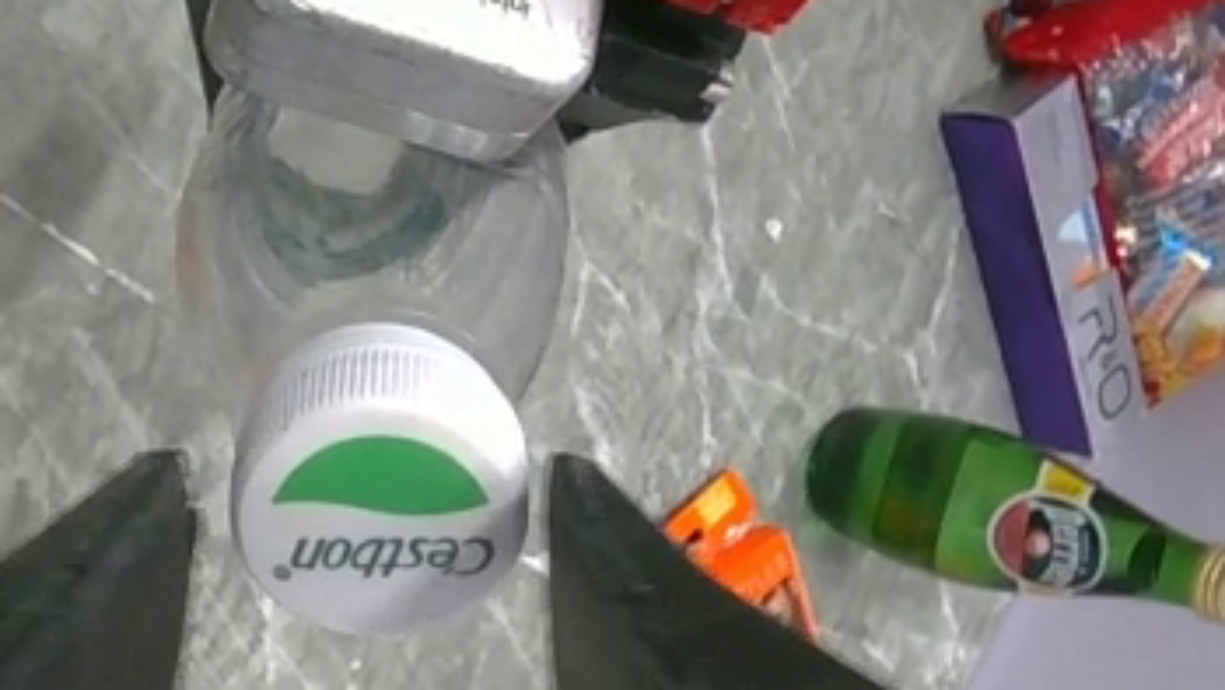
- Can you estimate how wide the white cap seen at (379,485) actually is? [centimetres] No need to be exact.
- Around 3 cm, I'd say.
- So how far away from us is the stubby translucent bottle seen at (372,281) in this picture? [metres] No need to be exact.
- The camera is 0.18 m from the stubby translucent bottle seen at (372,281).
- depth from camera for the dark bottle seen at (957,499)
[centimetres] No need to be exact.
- Estimated at 56 cm.
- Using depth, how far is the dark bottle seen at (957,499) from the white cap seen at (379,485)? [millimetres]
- Around 480 mm.
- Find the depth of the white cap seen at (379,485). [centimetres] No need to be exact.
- The white cap seen at (379,485) sits about 14 cm away.
